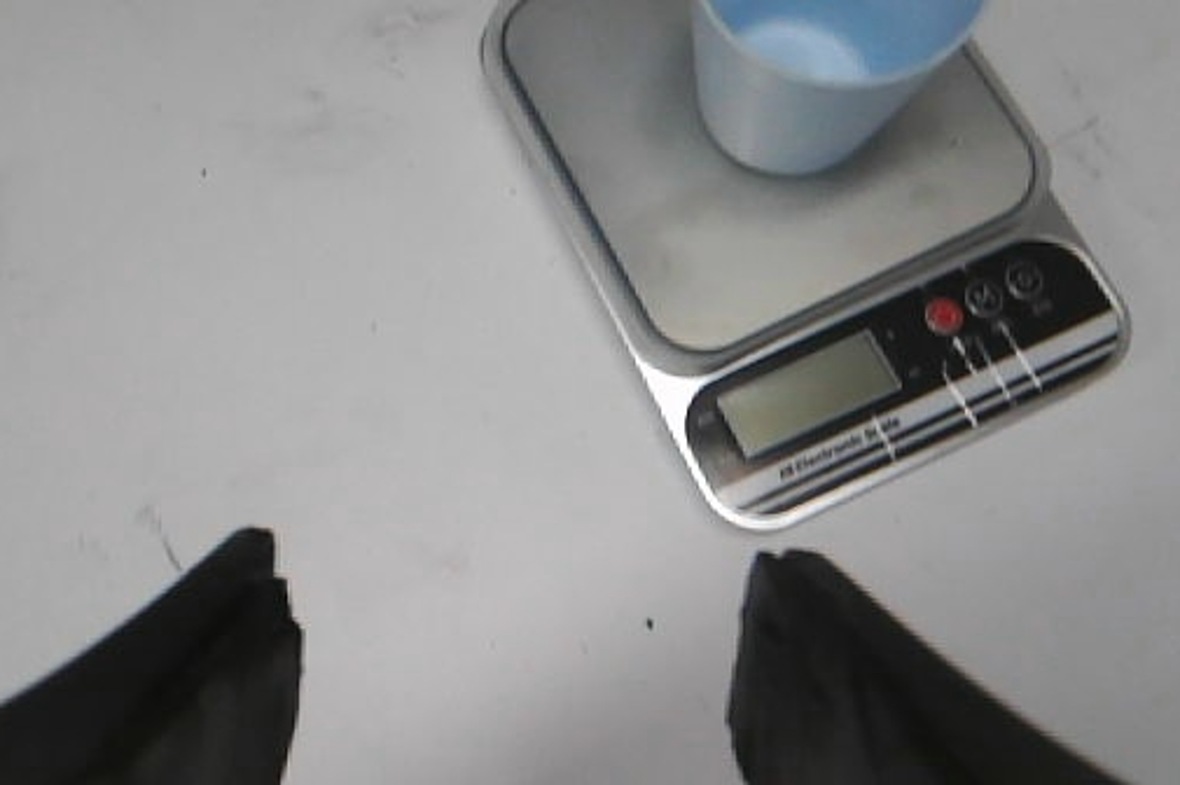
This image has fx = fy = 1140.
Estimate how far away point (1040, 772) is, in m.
0.077
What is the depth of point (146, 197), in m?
0.409
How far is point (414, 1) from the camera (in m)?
0.426
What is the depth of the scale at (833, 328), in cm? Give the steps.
Real size: about 14.4 cm
Edges: (598, 291), (1000, 86)
Apparent size = sqrt((1000 - 598)^2 + (291 - 86)^2) = 451 px
Depth = focal length * real size / apparent size = 1140 * 14.4 / 451 = 36.4 cm
